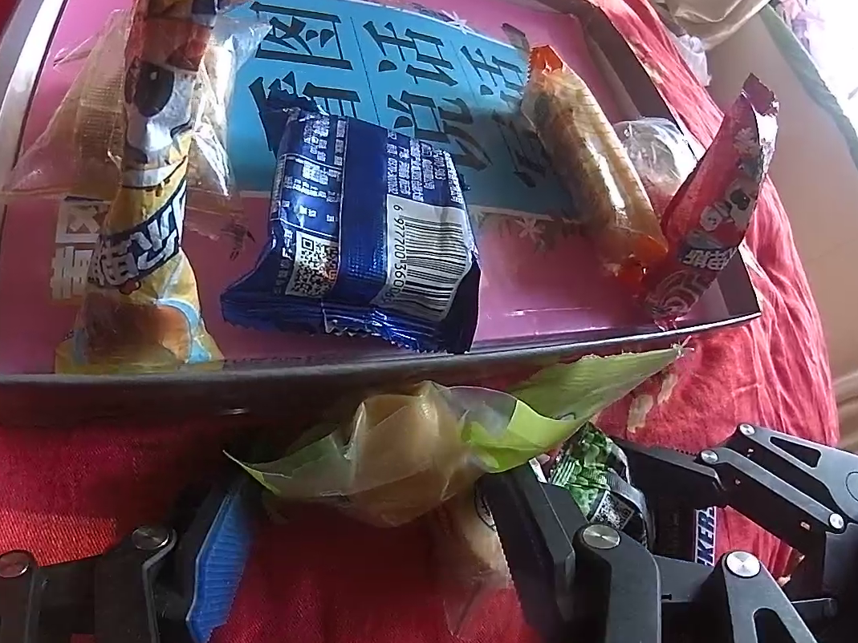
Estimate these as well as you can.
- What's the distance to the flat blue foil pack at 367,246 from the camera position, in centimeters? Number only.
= 11.2
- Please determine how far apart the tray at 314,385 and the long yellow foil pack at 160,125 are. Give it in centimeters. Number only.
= 5.6
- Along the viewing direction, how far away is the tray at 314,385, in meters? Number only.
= 0.095
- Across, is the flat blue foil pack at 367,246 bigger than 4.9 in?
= no
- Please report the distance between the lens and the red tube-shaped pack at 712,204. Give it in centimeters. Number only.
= 16.0
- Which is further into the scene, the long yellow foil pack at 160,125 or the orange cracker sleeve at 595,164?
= orange cracker sleeve
